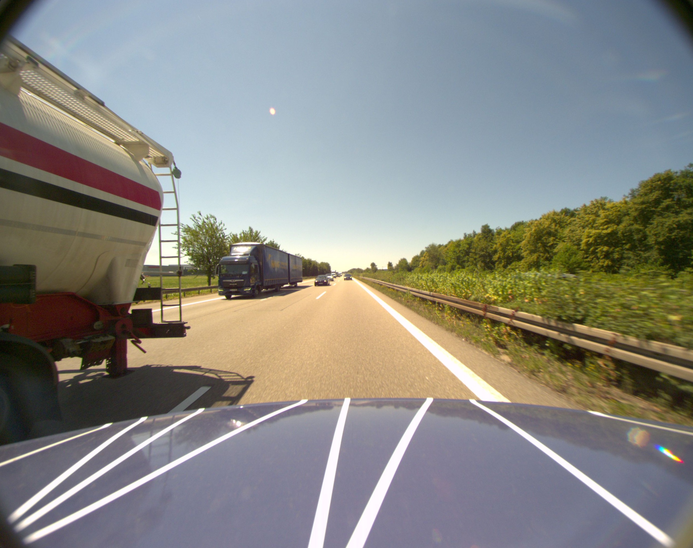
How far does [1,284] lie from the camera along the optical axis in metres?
2.18

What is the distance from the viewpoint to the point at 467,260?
7392 centimetres

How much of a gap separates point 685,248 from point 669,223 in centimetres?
935

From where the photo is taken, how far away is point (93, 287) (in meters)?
3.01

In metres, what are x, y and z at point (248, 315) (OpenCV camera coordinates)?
(-4.12, 1.62, 10.09)

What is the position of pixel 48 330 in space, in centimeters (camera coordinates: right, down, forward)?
(-336, 60, 273)

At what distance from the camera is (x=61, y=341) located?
284 centimetres

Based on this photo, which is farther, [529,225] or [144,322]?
[529,225]

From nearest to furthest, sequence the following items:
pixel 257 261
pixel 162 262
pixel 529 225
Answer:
pixel 162 262 → pixel 257 261 → pixel 529 225

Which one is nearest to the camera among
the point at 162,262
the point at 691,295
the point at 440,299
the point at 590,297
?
the point at 691,295

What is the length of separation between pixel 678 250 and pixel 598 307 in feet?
140

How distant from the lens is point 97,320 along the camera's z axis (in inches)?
129

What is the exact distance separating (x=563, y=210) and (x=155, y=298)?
212 ft

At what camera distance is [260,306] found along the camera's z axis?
12969mm

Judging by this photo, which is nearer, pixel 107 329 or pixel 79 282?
pixel 79 282

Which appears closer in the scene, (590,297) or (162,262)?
(590,297)

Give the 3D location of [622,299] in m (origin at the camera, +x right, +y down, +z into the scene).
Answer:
(3.80, 0.32, 3.37)

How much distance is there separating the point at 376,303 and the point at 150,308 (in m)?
10.2

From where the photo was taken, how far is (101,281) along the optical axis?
3075 mm

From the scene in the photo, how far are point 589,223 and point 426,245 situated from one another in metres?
39.5

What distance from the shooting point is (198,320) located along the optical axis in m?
9.30

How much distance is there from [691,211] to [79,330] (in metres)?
51.0

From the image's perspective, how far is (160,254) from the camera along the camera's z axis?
4207 millimetres
